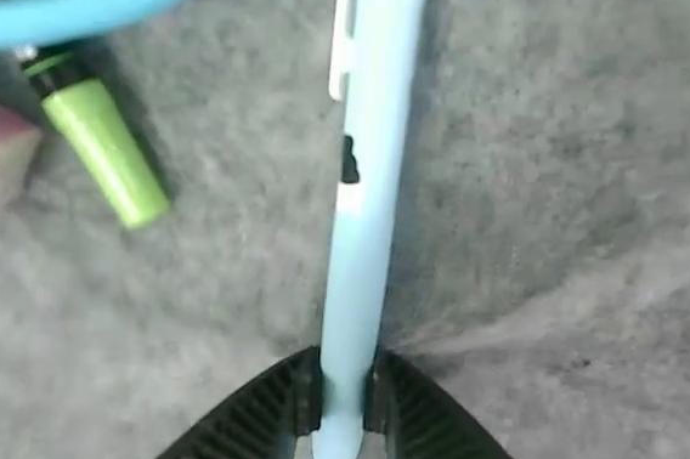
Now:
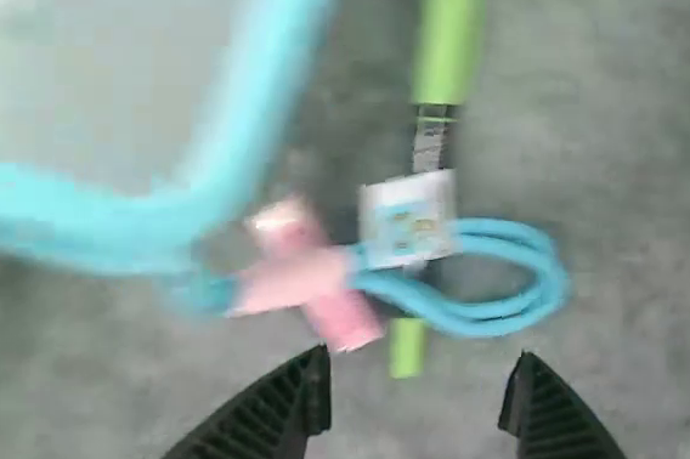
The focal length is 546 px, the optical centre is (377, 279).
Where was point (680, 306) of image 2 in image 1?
out of view
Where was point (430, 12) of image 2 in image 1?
out of view
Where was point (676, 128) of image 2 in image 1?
out of view
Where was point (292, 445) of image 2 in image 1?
on the gripper
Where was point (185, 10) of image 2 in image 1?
out of view
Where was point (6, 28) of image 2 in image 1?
out of view
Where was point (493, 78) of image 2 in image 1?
out of view
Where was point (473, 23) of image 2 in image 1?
out of view
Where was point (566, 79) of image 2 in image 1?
out of view
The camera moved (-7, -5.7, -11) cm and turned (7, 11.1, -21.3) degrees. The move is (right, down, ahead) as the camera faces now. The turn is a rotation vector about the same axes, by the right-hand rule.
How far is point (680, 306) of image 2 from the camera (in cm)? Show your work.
In image 1: out of view, so can't triangulate
Depth ~ 21.2 cm
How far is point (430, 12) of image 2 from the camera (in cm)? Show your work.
In image 1: out of view, so can't triangulate
Depth ~ 18.2 cm
